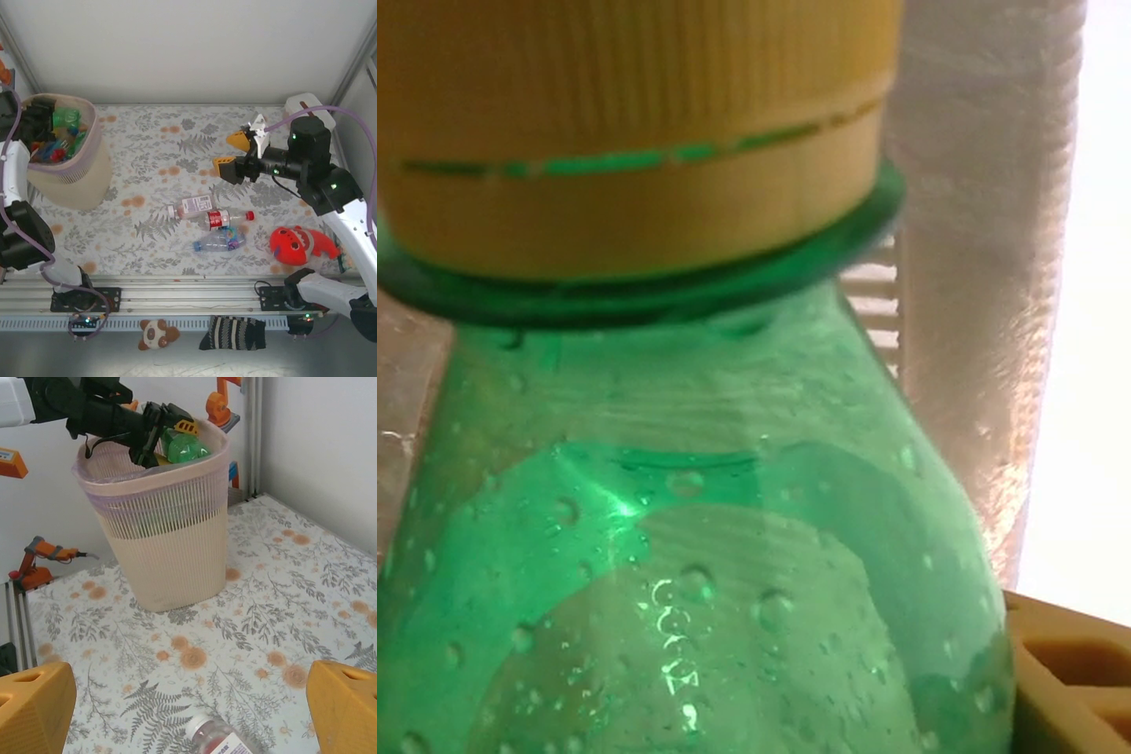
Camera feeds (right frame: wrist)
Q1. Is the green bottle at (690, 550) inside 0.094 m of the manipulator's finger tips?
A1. Yes.

